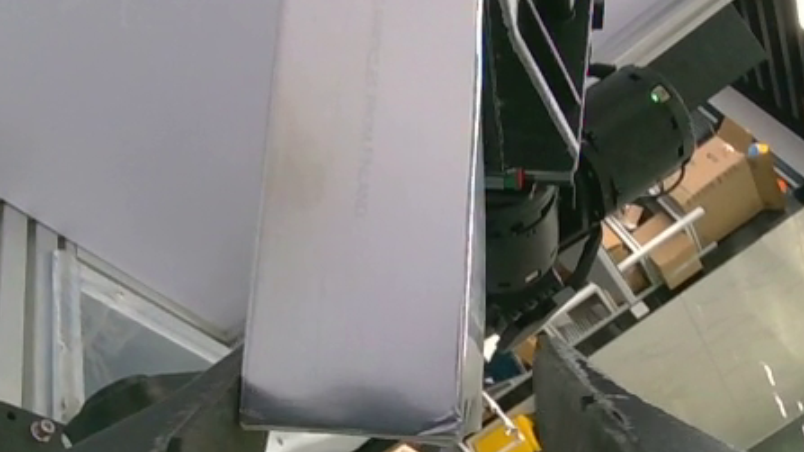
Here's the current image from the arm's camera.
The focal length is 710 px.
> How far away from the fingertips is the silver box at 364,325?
It's 33 millimeters.
